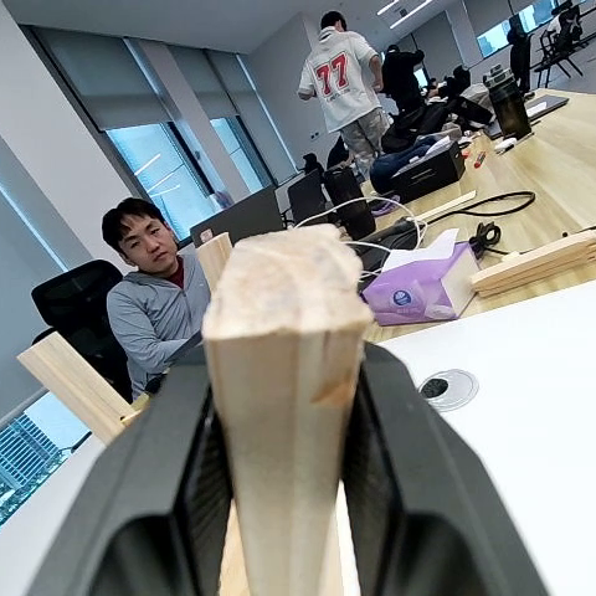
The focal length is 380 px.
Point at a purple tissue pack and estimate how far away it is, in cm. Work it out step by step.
Location: (422, 291)
Opposite edges: (413, 262), (436, 320)
Size in the image = √((436 - 413)² + (320 - 262)²) = 62 px
True size ≈ 8.2 cm
Distance from the camera = focal length · true size / size in the image = 380 · 8.2 / 62 = 50.3 cm
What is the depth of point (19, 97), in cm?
162.4
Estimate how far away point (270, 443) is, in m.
0.071
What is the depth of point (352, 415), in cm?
7.2
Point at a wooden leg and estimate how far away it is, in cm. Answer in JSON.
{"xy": [287, 319], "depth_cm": 6.2}
